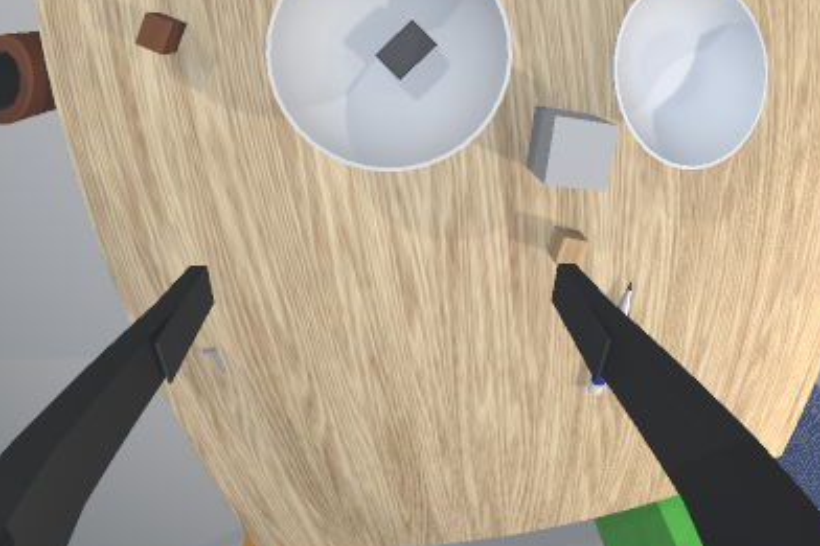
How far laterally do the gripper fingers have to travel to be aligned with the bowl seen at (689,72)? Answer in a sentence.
My estimate is 270 mm to the right.
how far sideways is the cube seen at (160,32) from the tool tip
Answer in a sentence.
That's 172 mm to the left.
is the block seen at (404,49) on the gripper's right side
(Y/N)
Y.
